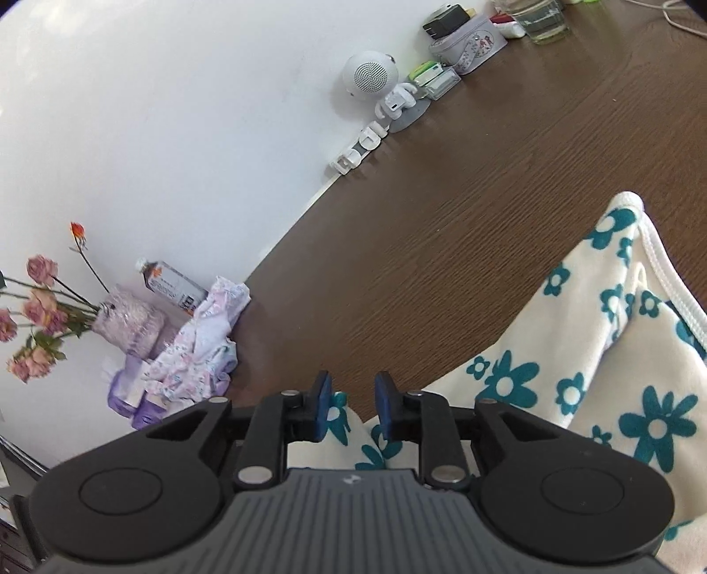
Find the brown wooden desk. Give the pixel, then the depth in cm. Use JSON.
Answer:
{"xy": [442, 220], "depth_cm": 25.1}

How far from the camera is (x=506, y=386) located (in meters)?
0.121

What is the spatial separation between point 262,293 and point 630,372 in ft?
1.599

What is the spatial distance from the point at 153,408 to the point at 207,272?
299 mm

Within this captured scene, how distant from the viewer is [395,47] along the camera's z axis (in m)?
0.419

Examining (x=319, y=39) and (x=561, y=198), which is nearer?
(x=561, y=198)

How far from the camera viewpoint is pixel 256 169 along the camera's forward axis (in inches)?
20.89

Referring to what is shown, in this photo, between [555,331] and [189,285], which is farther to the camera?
[189,285]

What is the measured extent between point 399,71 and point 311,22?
0.552 feet

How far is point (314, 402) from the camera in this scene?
99 millimetres

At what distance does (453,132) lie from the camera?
1.046 ft

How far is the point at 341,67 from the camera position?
0.439 metres

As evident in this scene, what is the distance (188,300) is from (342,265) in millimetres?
414

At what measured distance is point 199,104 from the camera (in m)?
0.442

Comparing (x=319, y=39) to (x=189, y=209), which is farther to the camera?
(x=189, y=209)

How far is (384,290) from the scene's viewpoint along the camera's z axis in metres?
0.261

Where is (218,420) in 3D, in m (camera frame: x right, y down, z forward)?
(-0.035, 0.031, 0.077)

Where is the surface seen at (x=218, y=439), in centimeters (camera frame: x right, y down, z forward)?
(-3.4, 3.5, 7.3)
